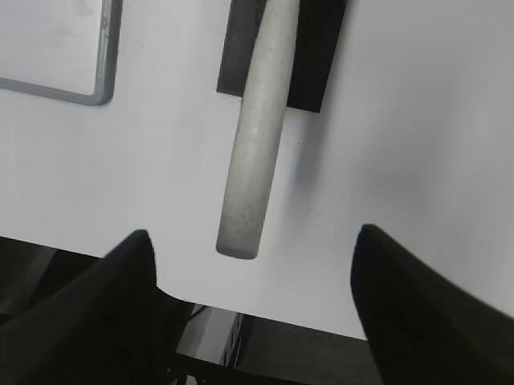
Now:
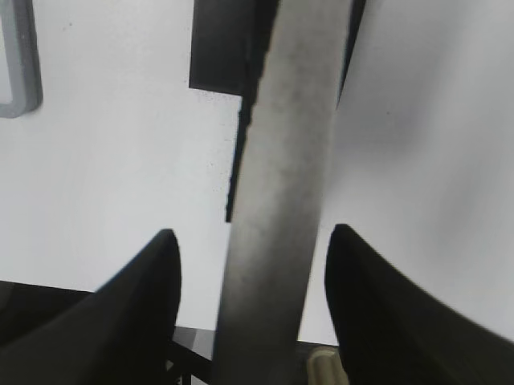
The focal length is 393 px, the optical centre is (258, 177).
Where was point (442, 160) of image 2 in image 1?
[400, 157]
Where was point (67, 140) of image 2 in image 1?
[124, 128]
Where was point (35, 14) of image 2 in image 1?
[120, 37]
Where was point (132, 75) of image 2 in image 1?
[178, 81]
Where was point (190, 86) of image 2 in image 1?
[217, 90]
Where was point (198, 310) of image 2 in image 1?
[204, 288]
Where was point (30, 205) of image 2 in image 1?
[85, 180]
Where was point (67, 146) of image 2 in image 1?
[123, 132]
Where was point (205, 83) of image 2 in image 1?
[228, 89]
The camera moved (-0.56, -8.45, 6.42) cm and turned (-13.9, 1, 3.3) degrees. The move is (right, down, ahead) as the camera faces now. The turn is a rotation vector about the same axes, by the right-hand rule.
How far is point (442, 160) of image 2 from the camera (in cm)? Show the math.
Match in image 1: (400, 157)
Lens distortion: small
Without the rotation = (400, 157) rotated by (13.9, -1, -3.3) degrees = (394, 50)
Disparity in y = 50 - 160 = -110 px
Pixels from centre = 50 - 177 = -127 px
Depth = (focal length * move down - pixels from centre * move ahead) / disparity = (393 * (-8.45) - (-127) * 6.42) / (-110) = (-3320.85 - (-815.34)) / (-110) = -2505.51 / (-110) = 22.8 cm
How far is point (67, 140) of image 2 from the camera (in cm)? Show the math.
Match in image 1: (124, 128)
Lens distortion: small
Without the rotation = (124, 128) rotated by (13.9, -1, -3.3) degrees = (102, 34)
Disparity in y = 34 - 140 = -106 px
Pixels from centre = 34 - 177 = -143 px
Depth = (focal length * move down - pixels from centre * move ahead) / disparity = (393 * (-8.45) - (-143) * 6.42) / (-106) = (-3320.85 - (-918.06)) / (-106) = -2402.79 / (-106) = 22.7 cm
